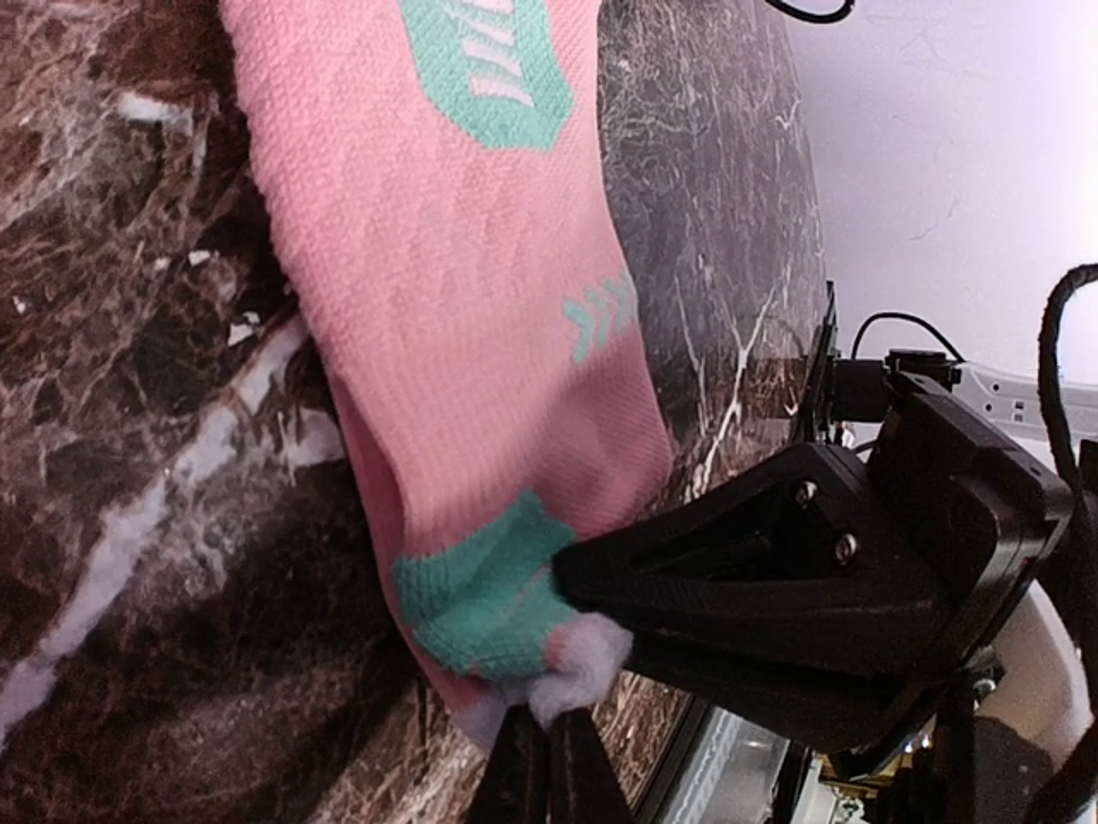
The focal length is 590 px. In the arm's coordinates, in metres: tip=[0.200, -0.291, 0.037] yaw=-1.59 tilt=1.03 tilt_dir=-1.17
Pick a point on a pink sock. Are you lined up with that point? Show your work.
Pink sock: at (424, 129)
Going straight down, the gripper lands at: (470, 695)
Offset right in the picture ≈ -0.009 m
Offset up in the picture ≈ 0.097 m
Picture right, in the arm's axes = (cos(yaw), sin(yaw)) = (cos(-1.59), sin(-1.59)) = (-0.019, -1.000)
Picture up, in the arm's axes = (-sin(yaw), cos(yaw)) = (1.000, -0.019)
Move = offset right × picture right + offset up × picture up = -0.009 × (-0.019, -1.000) + 0.097 × (1.000, -0.019) = (0.097, 0.007) m
Goal = tip + move = (0.200, -0.291) + (0.097, 0.007) = (0.297, -0.284) m
Length of the move = √(0.097² + 0.007²) = 0.097 m
Lined up (within 0.02 m)? 0.097 ≥ 0.02, so no
